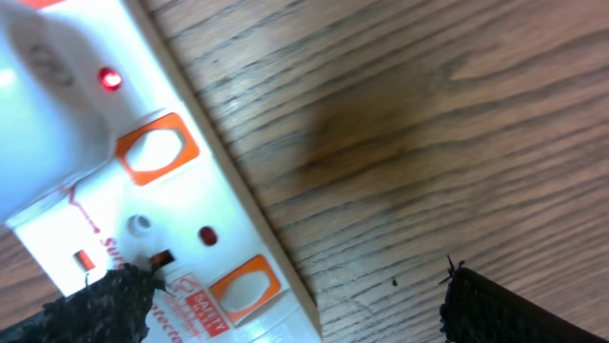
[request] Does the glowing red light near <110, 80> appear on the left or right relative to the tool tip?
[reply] left
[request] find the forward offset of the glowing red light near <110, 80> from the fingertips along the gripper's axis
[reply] roughly 0.7 inches
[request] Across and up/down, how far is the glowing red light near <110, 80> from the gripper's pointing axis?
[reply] left 2.1 inches, then up 2.3 inches
